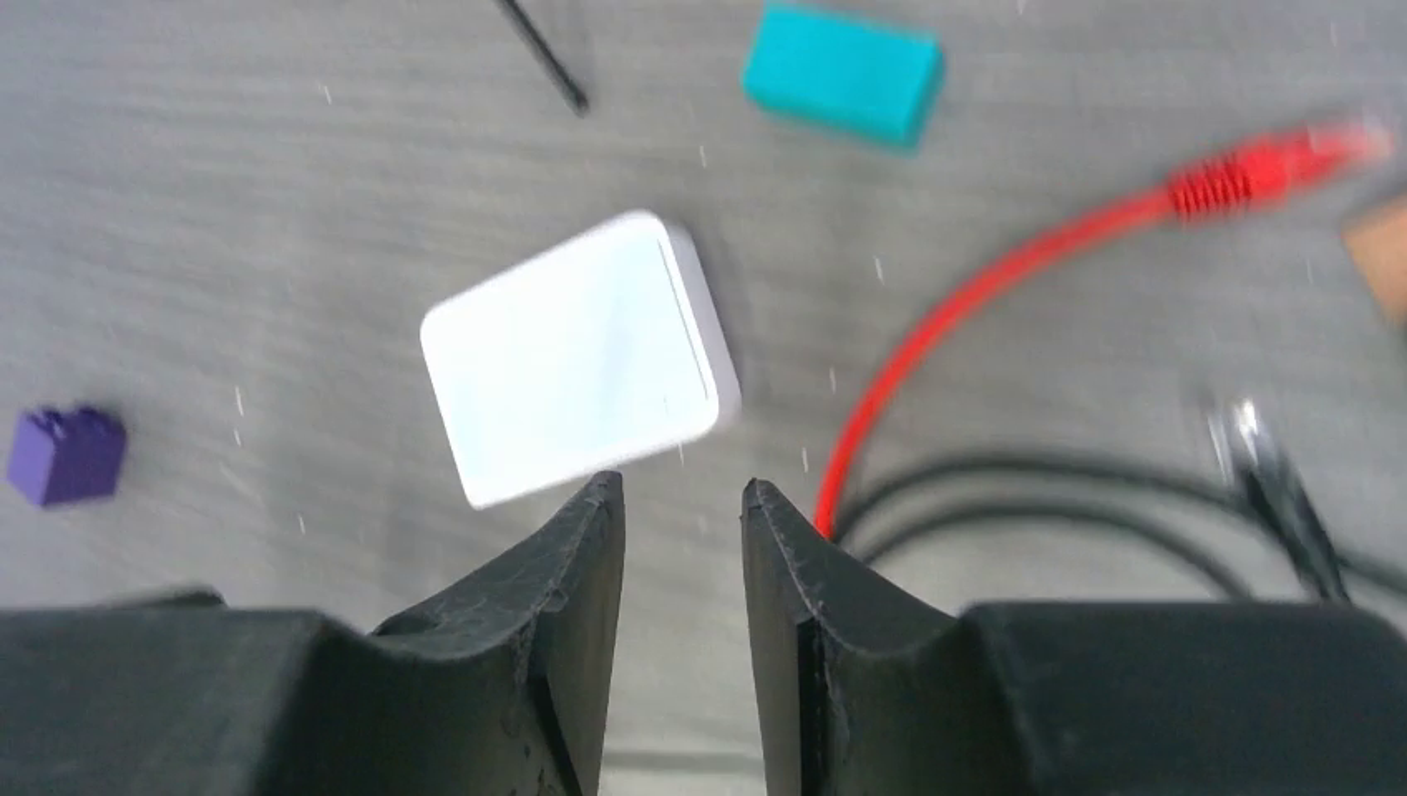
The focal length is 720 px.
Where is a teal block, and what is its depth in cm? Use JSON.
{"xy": [842, 73], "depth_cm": 19.0}
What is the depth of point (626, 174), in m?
0.244
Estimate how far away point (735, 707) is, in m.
0.243
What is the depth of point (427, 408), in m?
0.285
